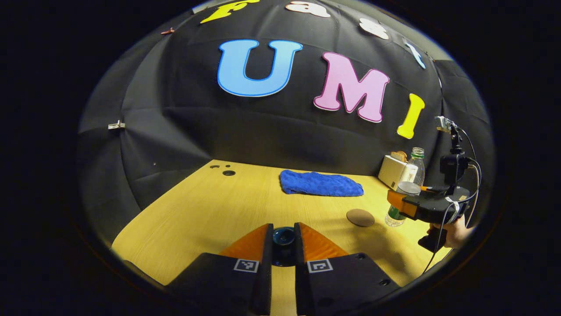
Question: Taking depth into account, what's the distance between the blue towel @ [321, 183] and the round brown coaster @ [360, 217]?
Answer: 22.4 cm

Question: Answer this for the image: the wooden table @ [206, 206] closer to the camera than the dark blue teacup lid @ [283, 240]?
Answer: No

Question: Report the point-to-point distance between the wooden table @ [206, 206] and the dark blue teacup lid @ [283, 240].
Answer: 28.6 cm

